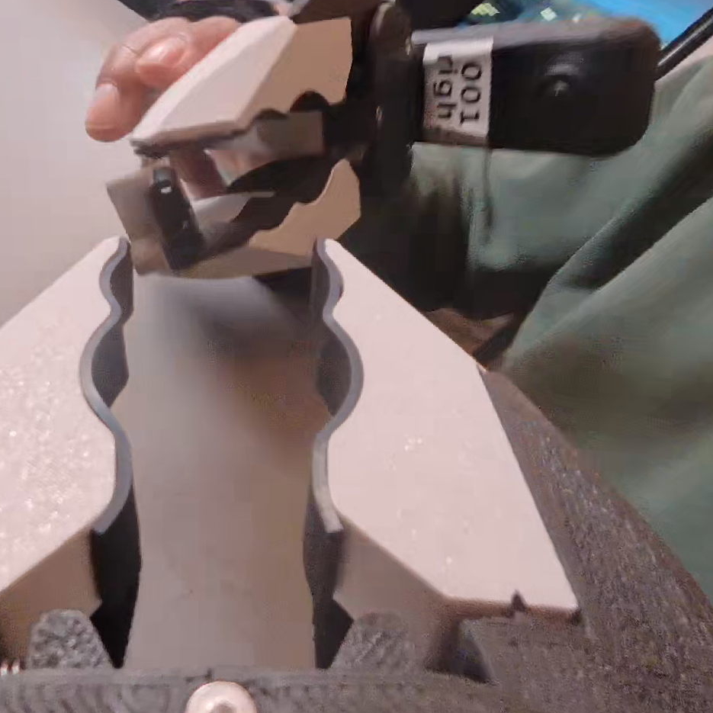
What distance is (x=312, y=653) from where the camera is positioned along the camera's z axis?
0.708 feet

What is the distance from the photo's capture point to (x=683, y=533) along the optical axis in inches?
9.83

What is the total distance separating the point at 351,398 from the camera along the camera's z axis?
0.313 feet

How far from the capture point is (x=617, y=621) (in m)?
0.071

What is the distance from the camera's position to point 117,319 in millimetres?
98

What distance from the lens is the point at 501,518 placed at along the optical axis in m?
0.079
